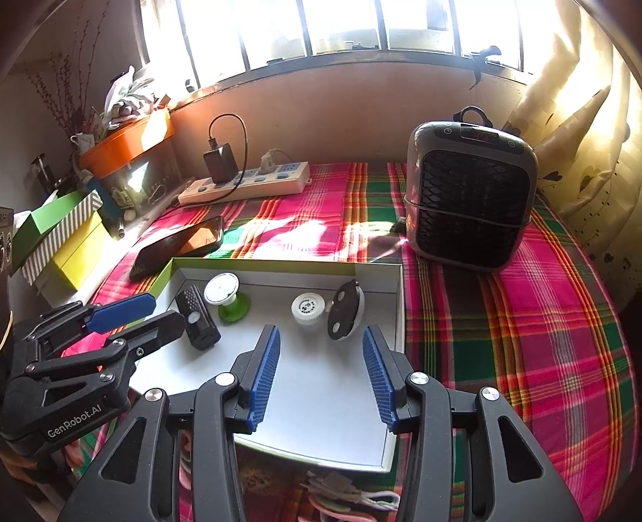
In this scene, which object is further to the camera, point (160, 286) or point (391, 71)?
point (391, 71)

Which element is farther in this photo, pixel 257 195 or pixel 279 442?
pixel 257 195

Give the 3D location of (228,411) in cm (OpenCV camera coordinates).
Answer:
(-2.9, 4.5, 6.6)

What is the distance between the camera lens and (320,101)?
0.392 m

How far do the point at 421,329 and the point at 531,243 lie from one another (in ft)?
0.676

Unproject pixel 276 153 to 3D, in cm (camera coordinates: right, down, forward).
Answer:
(-7.8, -21.3, 41.6)

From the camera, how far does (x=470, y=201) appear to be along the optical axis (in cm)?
16.4

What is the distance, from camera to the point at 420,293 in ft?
0.675

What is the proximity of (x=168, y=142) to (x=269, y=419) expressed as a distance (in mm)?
629

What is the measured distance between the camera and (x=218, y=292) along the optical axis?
0.198 m

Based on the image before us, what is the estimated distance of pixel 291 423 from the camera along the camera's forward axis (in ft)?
0.477

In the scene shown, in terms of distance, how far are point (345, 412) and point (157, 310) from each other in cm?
21.0

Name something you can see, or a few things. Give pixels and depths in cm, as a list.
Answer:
- small white cap (307, 309): 18.9 cm
- black-faced round plug (345, 310): 17.6 cm
- white lid (226, 295): 19.5 cm
- black phone (180, 245): 30.8 cm
- grey heater (469, 196): 16.2 cm
- charger (221, 164): 37.4 cm

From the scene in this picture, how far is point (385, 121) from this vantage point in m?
0.389

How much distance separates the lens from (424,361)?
0.163m

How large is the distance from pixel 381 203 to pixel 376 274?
0.528 ft

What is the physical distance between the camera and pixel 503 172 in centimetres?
13.6

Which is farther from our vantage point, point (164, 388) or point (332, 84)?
point (332, 84)
